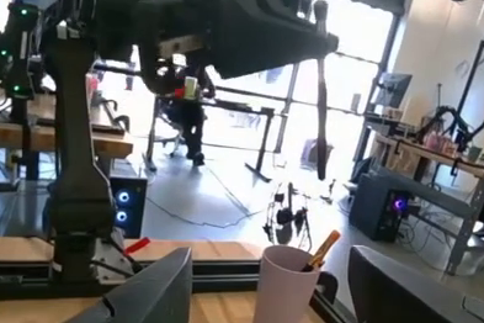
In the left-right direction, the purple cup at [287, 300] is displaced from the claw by 5 centimeters right.
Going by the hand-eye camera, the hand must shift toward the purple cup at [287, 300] down.
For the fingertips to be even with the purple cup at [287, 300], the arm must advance 33 centimeters.
